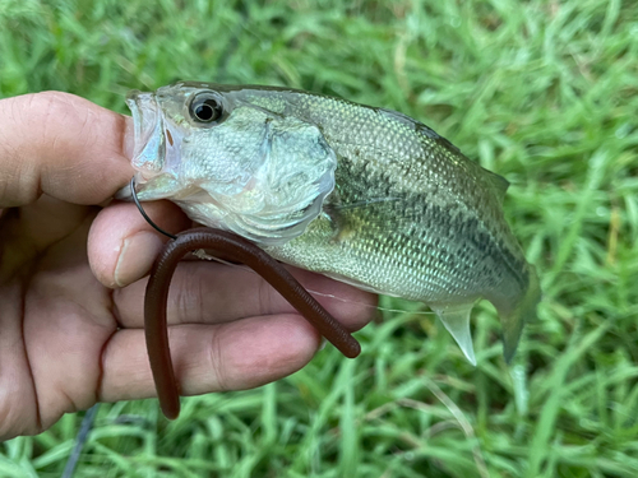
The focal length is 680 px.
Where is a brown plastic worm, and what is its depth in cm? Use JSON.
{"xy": [252, 261], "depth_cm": 18.6}
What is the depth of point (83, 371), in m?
0.206
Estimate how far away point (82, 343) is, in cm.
20.6
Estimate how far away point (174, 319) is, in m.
0.216
